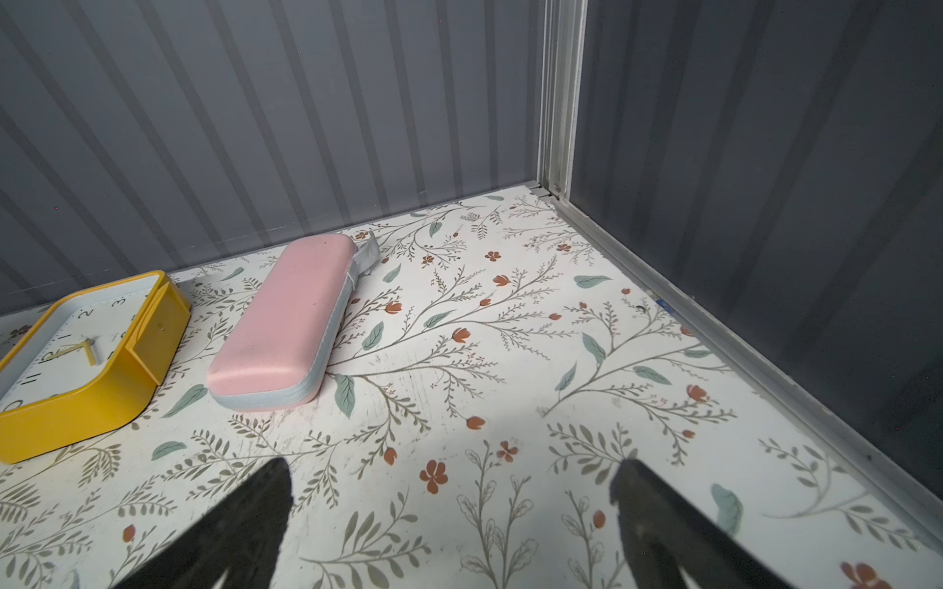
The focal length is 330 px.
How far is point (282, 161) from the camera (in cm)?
40.0
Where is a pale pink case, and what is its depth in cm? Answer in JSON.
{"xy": [270, 362], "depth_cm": 22.4}
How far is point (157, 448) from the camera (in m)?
0.231
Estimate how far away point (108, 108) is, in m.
0.330
